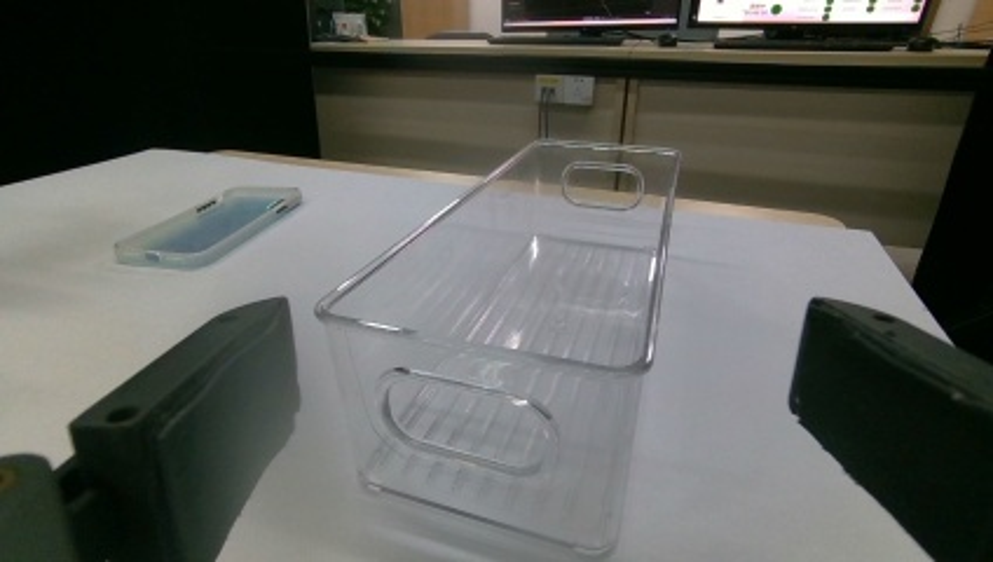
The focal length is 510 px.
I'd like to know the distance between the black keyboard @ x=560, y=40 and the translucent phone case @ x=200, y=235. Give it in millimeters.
1435
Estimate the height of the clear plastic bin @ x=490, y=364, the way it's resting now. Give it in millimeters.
75
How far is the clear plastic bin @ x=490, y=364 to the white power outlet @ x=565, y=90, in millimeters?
1462
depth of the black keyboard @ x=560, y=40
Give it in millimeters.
1570
